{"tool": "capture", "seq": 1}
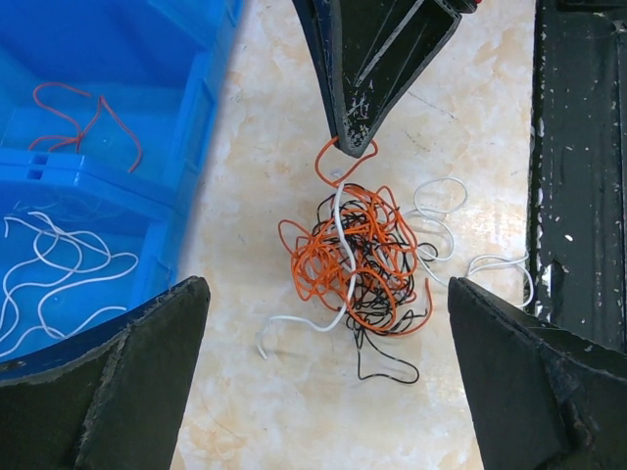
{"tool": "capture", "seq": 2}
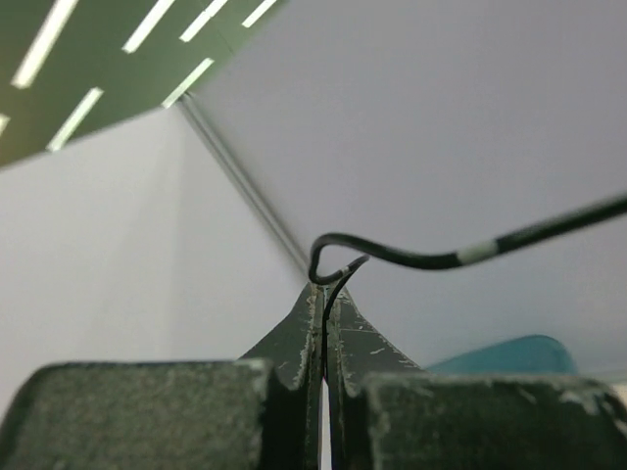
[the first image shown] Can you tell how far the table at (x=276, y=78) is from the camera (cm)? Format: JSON {"value_cm": 40.6}
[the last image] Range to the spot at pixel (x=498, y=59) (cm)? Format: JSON {"value_cm": 68.3}
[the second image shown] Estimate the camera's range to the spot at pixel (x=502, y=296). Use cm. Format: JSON {"value_cm": 89.0}
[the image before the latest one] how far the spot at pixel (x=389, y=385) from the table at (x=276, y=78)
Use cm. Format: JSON {"value_cm": 29.2}
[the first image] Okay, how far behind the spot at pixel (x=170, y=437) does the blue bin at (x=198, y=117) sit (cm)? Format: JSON {"value_cm": 23.3}
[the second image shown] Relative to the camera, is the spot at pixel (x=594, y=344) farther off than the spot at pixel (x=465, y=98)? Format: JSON {"value": true}
